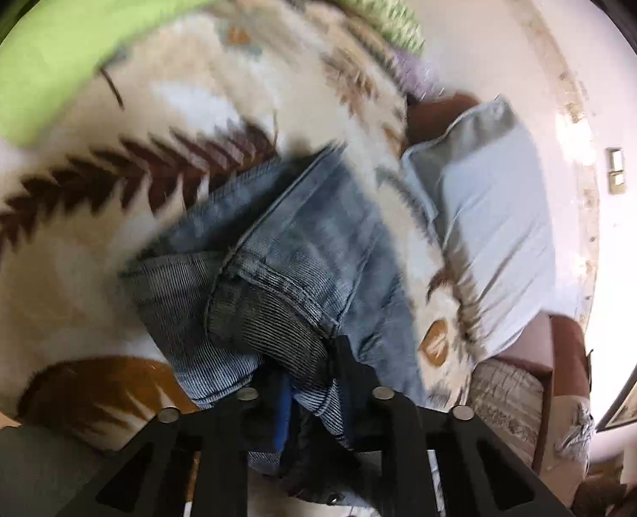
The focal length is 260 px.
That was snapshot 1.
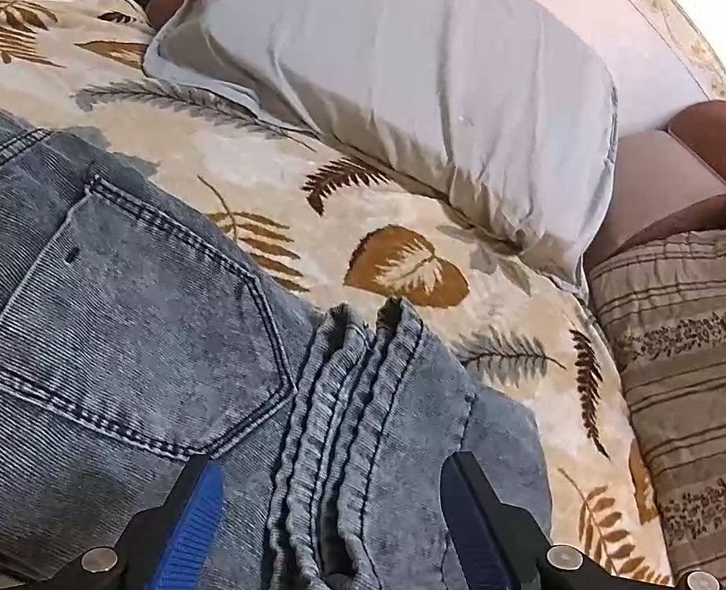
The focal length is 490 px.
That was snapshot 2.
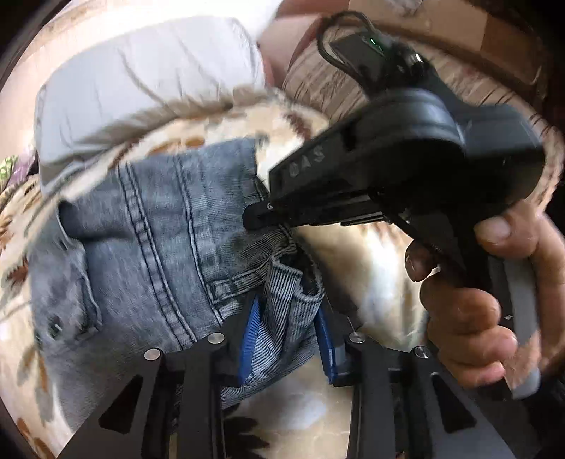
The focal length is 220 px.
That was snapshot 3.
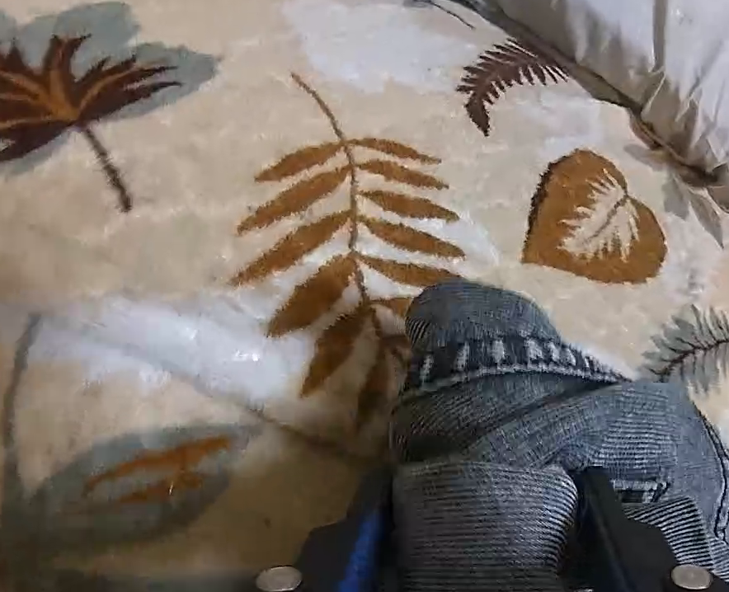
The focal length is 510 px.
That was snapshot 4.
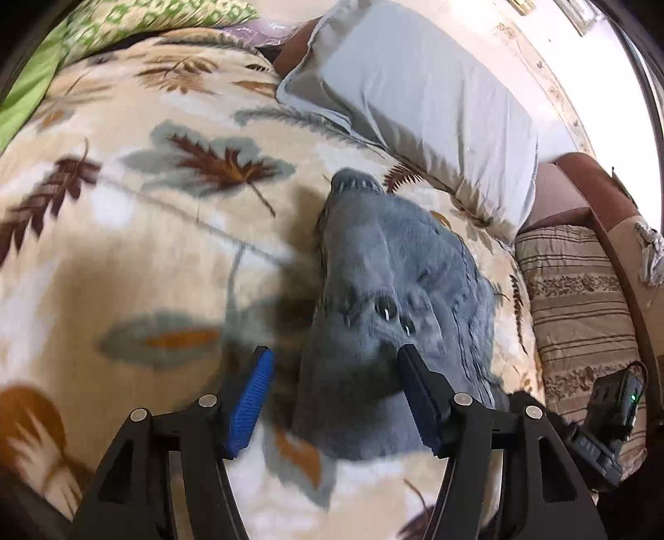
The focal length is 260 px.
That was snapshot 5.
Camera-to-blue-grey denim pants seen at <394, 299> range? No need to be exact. 14 cm
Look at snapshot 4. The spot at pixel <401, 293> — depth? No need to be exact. 20 cm
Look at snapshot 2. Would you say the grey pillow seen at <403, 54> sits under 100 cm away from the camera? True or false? true
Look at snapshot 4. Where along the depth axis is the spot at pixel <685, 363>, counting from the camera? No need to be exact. 28 cm
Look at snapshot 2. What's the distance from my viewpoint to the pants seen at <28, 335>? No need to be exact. 16 cm
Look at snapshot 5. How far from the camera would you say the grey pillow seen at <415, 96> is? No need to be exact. 35 cm
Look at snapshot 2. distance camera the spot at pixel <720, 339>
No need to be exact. 61 cm
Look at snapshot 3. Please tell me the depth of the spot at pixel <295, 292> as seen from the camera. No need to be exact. 10 cm
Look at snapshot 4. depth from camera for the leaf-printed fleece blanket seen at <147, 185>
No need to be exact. 16 cm
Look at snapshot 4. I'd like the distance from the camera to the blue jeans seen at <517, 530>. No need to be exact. 9 cm
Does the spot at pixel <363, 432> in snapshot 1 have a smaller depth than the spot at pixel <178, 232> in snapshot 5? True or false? true
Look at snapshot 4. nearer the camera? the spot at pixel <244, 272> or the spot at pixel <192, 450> the spot at pixel <192, 450>
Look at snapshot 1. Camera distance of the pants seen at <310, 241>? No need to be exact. 15 cm
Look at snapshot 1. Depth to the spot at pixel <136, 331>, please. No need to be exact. 11 cm
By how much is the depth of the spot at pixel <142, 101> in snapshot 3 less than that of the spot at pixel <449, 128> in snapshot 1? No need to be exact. 16 cm
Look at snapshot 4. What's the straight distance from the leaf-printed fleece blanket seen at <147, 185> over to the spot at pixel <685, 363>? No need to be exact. 31 cm
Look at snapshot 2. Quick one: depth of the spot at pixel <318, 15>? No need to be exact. 50 cm
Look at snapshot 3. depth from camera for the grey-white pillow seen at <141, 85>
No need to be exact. 33 cm
